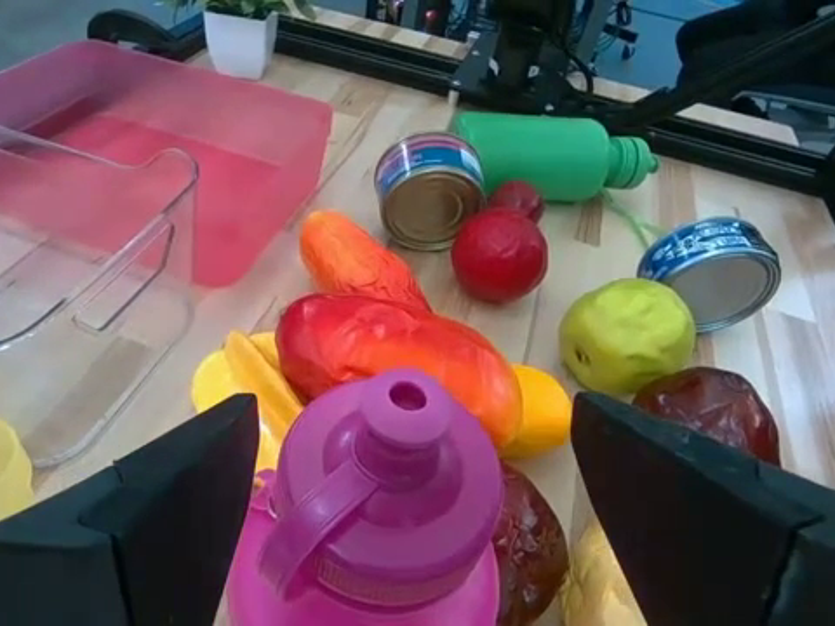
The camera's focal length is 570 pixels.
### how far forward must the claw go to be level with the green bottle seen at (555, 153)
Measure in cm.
40.0 centimeters from the fingertips.

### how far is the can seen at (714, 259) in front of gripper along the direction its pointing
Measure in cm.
That'd be 26.2 centimeters.

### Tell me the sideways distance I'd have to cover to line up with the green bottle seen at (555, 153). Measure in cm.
It's 14.4 centimeters right.

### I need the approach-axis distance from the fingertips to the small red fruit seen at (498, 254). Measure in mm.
Approximately 277 millimeters.

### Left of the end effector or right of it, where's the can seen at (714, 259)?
Pretty sure it's right.

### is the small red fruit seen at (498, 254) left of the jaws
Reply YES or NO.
NO.

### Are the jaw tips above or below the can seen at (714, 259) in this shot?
In the shot, the jaw tips are below the can seen at (714, 259).

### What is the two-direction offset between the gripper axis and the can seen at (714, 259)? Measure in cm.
It's 21.3 centimeters right and 3.3 centimeters down in the gripper's frame.

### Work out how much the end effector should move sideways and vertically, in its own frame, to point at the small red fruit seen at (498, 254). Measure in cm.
You'd move 7.4 centimeters right and 3.4 centimeters down.

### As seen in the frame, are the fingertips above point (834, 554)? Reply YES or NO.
YES.

